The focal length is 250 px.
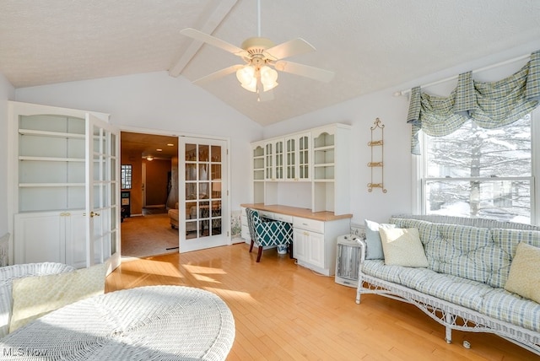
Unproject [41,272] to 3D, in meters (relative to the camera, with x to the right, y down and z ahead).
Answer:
(-1.44, 0.58, 1.57)

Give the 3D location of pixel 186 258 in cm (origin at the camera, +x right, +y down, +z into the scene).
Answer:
(-138, 130, 412)

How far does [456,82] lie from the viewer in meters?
2.61

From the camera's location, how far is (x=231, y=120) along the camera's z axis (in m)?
5.03

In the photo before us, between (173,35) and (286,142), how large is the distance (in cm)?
225

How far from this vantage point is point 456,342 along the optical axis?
6.48ft

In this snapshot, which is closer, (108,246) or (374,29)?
(374,29)

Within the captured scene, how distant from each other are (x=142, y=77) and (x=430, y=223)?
15.1ft

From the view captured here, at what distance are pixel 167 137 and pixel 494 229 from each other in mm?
5923

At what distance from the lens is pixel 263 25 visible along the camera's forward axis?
9.00 ft

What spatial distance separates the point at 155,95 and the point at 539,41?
15.5ft

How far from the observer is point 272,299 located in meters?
2.71

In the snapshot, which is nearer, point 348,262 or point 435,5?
point 435,5

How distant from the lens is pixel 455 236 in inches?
92.8

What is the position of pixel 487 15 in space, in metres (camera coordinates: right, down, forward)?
(1.77, -1.35, 2.02)

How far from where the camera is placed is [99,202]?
3.20 meters

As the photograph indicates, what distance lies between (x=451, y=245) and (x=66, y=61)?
4609 millimetres

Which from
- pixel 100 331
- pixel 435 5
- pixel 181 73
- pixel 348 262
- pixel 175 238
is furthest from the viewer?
pixel 175 238

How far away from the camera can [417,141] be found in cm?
286

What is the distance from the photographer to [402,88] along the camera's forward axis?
3062 mm

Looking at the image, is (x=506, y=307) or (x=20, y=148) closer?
(x=506, y=307)

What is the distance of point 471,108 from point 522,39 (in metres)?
0.64

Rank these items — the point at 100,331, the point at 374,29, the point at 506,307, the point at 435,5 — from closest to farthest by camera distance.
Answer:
the point at 100,331, the point at 506,307, the point at 435,5, the point at 374,29
